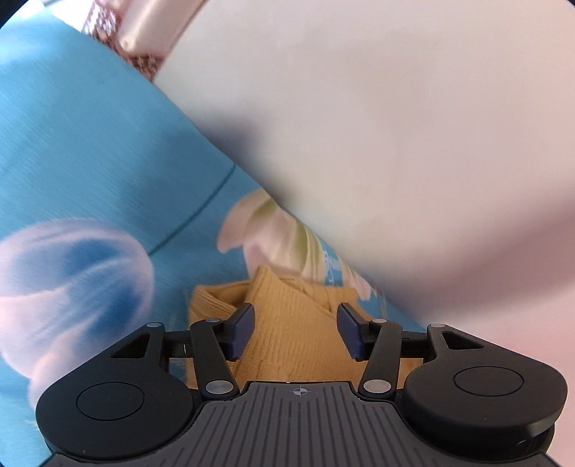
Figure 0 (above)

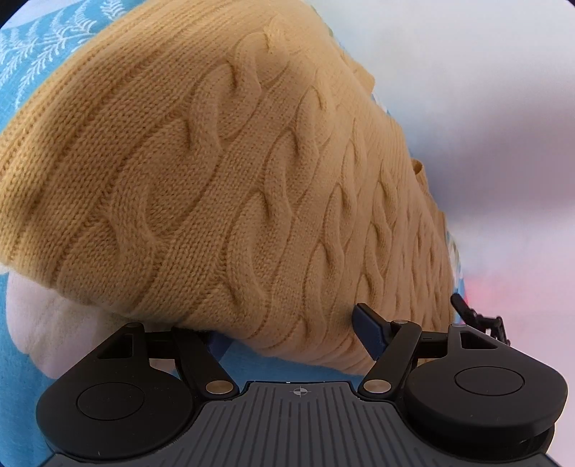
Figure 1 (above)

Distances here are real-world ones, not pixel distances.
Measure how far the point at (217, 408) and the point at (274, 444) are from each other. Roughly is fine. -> 2 centimeters
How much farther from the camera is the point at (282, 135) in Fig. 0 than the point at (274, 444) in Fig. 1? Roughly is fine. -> 26 centimeters
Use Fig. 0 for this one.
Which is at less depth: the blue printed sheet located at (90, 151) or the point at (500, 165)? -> the blue printed sheet located at (90, 151)
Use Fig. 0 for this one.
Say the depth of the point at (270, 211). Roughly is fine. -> 32 centimeters
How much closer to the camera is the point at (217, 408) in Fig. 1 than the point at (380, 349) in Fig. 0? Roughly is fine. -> 3 centimeters
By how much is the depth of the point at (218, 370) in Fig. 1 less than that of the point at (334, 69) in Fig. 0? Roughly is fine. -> 16 centimeters
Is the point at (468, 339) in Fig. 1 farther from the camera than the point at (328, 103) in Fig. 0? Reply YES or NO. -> NO
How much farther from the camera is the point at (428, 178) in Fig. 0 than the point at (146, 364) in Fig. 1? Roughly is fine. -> 24 centimeters
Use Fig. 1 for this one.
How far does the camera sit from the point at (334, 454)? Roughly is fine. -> 4 centimeters
